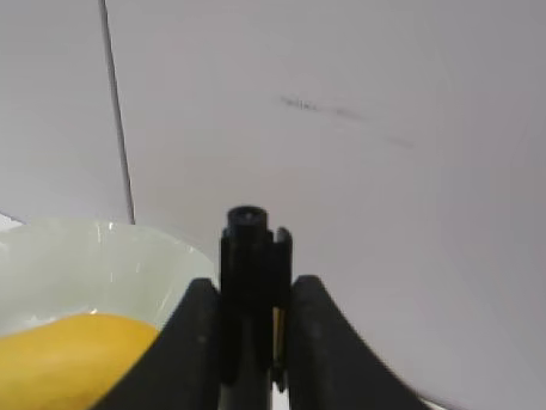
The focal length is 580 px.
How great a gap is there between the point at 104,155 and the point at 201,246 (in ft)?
0.297

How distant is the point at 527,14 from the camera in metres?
0.226

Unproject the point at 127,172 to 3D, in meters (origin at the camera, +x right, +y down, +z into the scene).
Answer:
(-0.098, -0.022, 0.392)

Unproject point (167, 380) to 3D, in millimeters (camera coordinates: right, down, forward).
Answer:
(-15, 24, 81)

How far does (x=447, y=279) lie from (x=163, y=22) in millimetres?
202

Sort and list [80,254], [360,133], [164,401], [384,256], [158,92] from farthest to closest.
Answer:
1. [80,254]
2. [158,92]
3. [384,256]
4. [360,133]
5. [164,401]

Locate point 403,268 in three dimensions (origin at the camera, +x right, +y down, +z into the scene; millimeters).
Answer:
(68, 33, 310)

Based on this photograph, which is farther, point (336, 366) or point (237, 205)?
point (237, 205)

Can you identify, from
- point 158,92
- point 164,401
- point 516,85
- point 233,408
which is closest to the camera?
point 164,401

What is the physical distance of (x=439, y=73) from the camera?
25.3 centimetres

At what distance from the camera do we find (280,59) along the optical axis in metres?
0.290

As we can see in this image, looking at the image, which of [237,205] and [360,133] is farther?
[237,205]

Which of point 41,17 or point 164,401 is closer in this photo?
point 164,401

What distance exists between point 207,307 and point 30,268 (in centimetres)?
33.0

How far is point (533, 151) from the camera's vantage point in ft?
0.812

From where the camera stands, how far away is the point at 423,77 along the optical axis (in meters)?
0.257

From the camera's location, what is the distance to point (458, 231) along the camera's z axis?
28.2cm

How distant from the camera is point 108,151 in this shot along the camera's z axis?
39.2 cm

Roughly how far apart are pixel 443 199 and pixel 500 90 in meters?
0.058

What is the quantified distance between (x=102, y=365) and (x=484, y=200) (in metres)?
0.204

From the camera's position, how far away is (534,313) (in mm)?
282

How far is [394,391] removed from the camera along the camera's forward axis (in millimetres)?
80

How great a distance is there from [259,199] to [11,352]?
15.5cm
